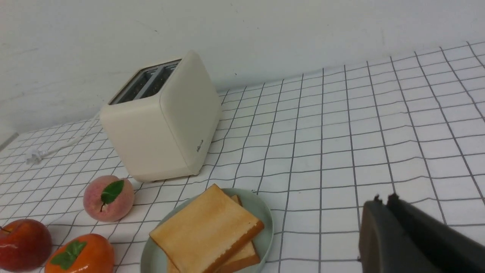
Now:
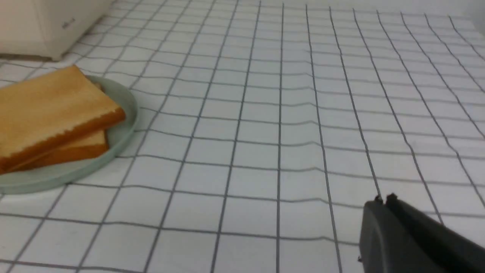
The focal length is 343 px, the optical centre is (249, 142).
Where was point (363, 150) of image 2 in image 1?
out of view
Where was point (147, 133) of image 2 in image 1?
[283, 235]
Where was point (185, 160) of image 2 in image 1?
[321, 259]
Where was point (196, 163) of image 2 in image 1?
[330, 261]
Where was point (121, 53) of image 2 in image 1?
[241, 155]
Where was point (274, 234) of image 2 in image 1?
out of view
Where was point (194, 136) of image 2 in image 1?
[322, 232]
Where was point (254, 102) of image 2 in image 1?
[366, 184]
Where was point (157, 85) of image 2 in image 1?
[277, 182]
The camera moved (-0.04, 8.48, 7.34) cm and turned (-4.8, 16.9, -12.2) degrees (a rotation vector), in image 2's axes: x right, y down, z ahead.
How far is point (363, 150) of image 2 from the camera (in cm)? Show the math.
Same point in image 1: out of view, so can't triangulate
Estimated depth: about 37.0 cm
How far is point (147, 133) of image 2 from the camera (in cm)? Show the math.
Same point in image 1: (283, 235)
Lens distortion: small
With the camera's turn undone = (283, 235) rotated by (4.8, -16.9, 12.2) degrees = (164, 201)
Disparity in y = 201 - 133 = 68 px
Pixels from centre = 201 - 142 = 59 px
Depth = (focal length * move down - pixels from centre * move ahead) / disparity = (343 * 8.48 - 59 * 7.34) / 68 = (2908.64 - 433.06) / 68 = 2475.58 / 68 = 36.4 cm
